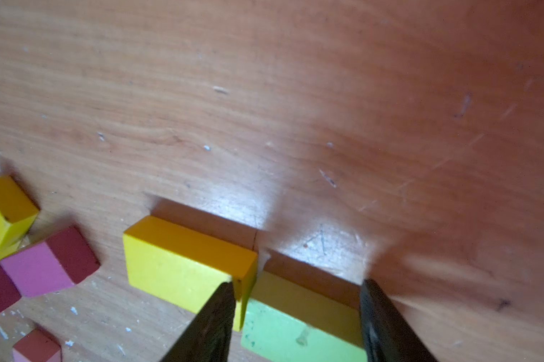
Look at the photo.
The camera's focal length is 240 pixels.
**Question:** How would you describe where the wood block at (180, 262) is, relative to the fingers, on all three gripper axes?
**Answer:** Left by 51 mm, up by 6 mm and forward by 10 mm.

**Question:** Gripper-to-magenta rectangular block at (36, 350) alignment offset, please.
**Answer:** Left by 215 mm and down by 130 mm.

**Question:** Determine the axial distance between the fingertips and the magenta rectangular block at (36, 350).
**Answer:** Approximately 47 mm.

